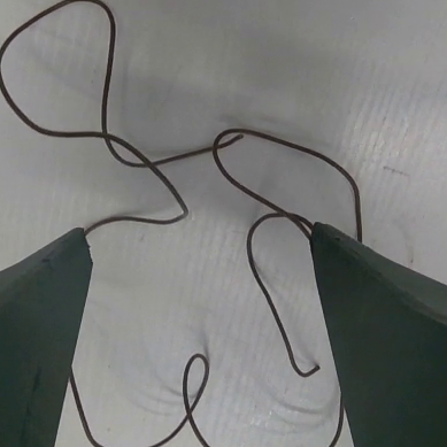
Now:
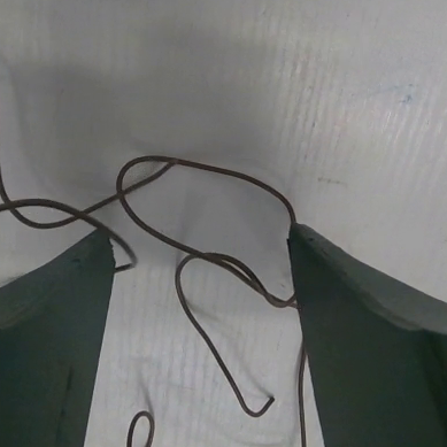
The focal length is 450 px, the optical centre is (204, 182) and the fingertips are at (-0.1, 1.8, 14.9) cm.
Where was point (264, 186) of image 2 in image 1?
[337, 166]
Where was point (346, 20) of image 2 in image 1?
[422, 32]
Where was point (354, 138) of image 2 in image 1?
[420, 134]
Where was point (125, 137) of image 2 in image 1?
[223, 111]
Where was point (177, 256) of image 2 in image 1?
[253, 217]
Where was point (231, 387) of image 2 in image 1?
[284, 346]
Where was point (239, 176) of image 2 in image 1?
[315, 154]
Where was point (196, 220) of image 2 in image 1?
[274, 186]
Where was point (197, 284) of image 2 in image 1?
[265, 246]
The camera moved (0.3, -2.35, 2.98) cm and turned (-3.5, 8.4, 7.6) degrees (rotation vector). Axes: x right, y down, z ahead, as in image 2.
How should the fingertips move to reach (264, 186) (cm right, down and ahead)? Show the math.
Same point in image 1: (337, 166)
Lens distortion: small
Corrected for the turn = (337, 166) rotated by (3.5, -8.4, -7.6) degrees = (263, 127)
Parallax in y = 127 - 186 = -59 px
Pixels from centre = 127 - 182 = -55 px
Depth = (focal length * move down - pixels from centre * move ahead) / parallax = (450 * (-2.35) - (-55) * 2.98) / (-59) = (-1057.5 - (-163.9)) / (-59) = -893.6 / (-59) = 15.1 cm
Right of the camera = (x - centre x) * depth / focal length = (264 - 204) * 15.1 / 450 = 2.0 cm
Down from the camera = (y - centre y) * depth / focal length = (186 - 182) * 15.1 / 450 = 0.1 cm
Offset = (right, down, depth) - fingertips = (2.0, 0.1, 15.1) - (-0.1, 1.8, 14.9) = (2.1, -1.7, 0.2) cm
Would the fingertips close on that exact spot? maybe
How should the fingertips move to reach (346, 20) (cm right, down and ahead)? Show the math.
Same point in image 1: (422, 32)
Lens distortion: small
Corrected for the turn = (422, 32) rotated by (3.5, -8.4, -7.6) degrees = (327, -13)
Parallax in y = -13 - 20 = -33 px
Pixels from centre = -13 - 182 = -195 px
Depth = (focal length * move down - pixels from centre * move ahead) / parallax = (450 * (-2.35) - (-195) * 2.98) / (-33) = (-1057.5 - (-581.1)) / (-33) = -476.4 / (-33) = 14.4 cm
Right of the camera = (x - centre x) * depth / focal length = (346 - 204) * 14.4 / 450 = 4.5 cm
Down from the camera = (y - centre y) * depth / focal length = (20 - 182) * 14.4 / 450 = -5.2 cm
Offset = (right, down, depth) - fingertips = (4.5, -5.2, 14.4) - (-0.1, 1.8, 14.9) = (4.6, -7.0, -0.5) cm
Would the fingertips close on that exact spot? no
